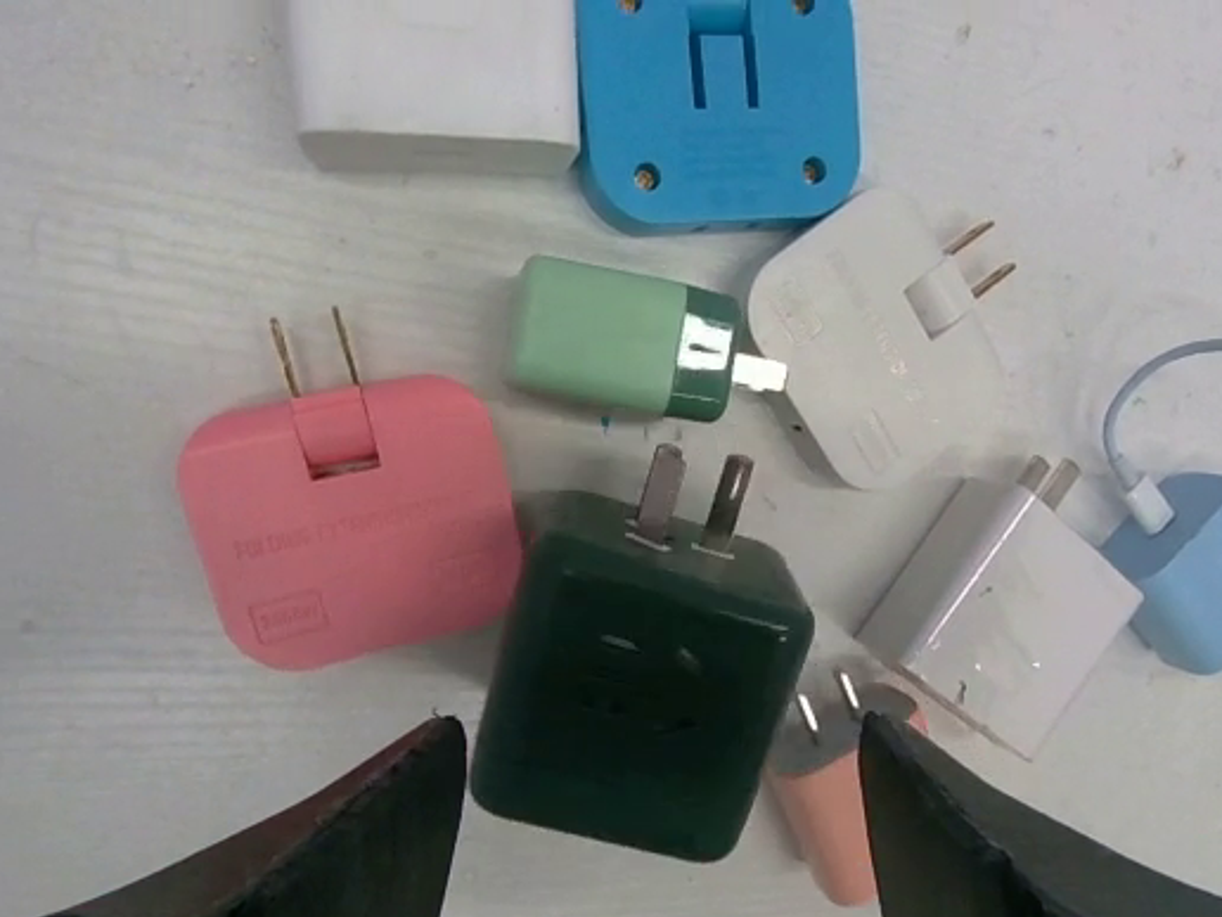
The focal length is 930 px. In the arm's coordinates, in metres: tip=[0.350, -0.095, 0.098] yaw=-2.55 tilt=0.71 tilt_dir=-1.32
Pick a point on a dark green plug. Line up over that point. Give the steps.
Dark green plug: pixel (657, 640)
Where the gripper would land: (637, 691)
Gap right in the picture ≈ 0.003 m
Gap up in the picture ≈ 0.010 m
Picture right, in the arm's axes = (cos(yaw), sin(yaw)) = (cos(-2.55), sin(-2.55)) = (-0.830, -0.558)
Picture up, in the arm's axes = (-sin(yaw), cos(yaw)) = (0.558, -0.830)
Move = gap right × picture right + gap up × picture up = 0.003 × (-0.830, -0.558) + 0.010 × (0.558, -0.830) = (0.003, -0.010) m
Target = tip + move = (0.350, -0.095) + (0.003, -0.010) = (0.353, -0.105) m
Distance to move = √(0.003² + (-0.010)²) = 0.010 m
Already lined up (within 0.02 m)? 0.010 < 0.02, so yes
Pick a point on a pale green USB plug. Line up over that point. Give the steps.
Pale green USB plug: pixel (602, 337)
Where the gripper would land: (637, 691)
Gap right in the picture ≈ 0.000 m
Gap up in the picture ≈ 0.065 m
Picture right, in the arm's axes = (cos(yaw), sin(yaw)) = (cos(-2.55), sin(-2.55)) = (-0.830, -0.558)
Picture up, in the arm's axes = (-sin(yaw), cos(yaw)) = (0.558, -0.830)
Move = gap right × picture right + gap up × picture up = 0.000 × (-0.830, -0.558) + 0.065 × (0.558, -0.830) = (0.036, -0.054) m
Target = tip + move = (0.350, -0.095) + (0.036, -0.054) = (0.386, -0.149) m
Distance to move = √(0.036² + (-0.054)²) = 0.065 m
Already lined up (within 0.02 m)? 0.065 ≥ 0.02, so no
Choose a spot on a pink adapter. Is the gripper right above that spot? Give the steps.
Pink adapter: pixel (351, 520)
Where the gripper would land: (637, 691)
Gap right in the picture ≈ -0.050 m
Gap up in the picture ≈ 0.028 m
Picture right, in the arm's axes = (cos(yaw), sin(yaw)) = (cos(-2.55), sin(-2.55)) = (-0.830, -0.558)
Picture up, in the arm's axes = (-sin(yaw), cos(yaw)) = (0.558, -0.830)
Move = gap right × picture right + gap up × picture up = -0.050 × (-0.830, -0.558) + 0.028 × (0.558, -0.830) = (0.057, 0.005) m
Target = tip + move = (0.350, -0.095) + (0.057, 0.005) = (0.407, -0.090) m
Distance to move = √(0.057² + 0.005²) = 0.057 m
Lined up (within 0.02 m)? 0.057 ≥ 0.02, so no
